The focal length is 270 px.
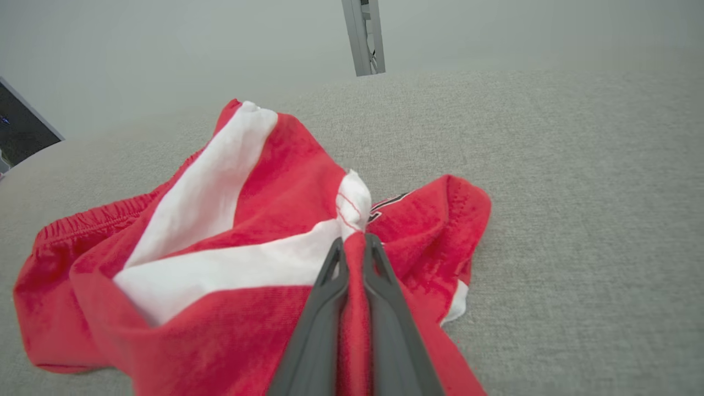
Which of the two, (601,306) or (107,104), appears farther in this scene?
(107,104)

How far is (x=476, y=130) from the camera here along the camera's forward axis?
0.201 meters

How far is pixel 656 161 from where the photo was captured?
0.503ft

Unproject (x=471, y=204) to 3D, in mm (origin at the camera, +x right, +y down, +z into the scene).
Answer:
(56, -7, 127)

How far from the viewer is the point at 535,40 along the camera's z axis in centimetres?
52.1

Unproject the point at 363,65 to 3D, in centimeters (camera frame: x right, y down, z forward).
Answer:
(2.6, -34.2, 60.0)

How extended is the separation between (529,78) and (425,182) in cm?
17.5

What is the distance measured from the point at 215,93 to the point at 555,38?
758 millimetres

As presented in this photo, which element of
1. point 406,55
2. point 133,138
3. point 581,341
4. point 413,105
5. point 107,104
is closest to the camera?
point 581,341

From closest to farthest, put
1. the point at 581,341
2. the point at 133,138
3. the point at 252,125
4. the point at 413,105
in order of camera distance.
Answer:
the point at 581,341
the point at 252,125
the point at 413,105
the point at 133,138

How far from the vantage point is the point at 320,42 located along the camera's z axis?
0.568m

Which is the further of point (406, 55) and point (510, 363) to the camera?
point (406, 55)

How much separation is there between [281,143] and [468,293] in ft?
0.431

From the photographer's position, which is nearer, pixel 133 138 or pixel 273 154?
pixel 273 154

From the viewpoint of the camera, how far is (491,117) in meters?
0.210

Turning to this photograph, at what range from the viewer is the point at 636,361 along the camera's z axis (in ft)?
0.316

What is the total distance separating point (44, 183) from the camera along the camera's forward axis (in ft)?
1.019

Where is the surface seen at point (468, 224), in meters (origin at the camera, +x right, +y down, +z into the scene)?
(0.054, 0.003, 0.125)

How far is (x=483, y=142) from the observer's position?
190 mm

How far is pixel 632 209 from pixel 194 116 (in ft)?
1.399

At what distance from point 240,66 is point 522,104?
62.0 cm

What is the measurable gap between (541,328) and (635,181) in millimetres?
111

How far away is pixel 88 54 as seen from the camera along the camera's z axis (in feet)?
2.046
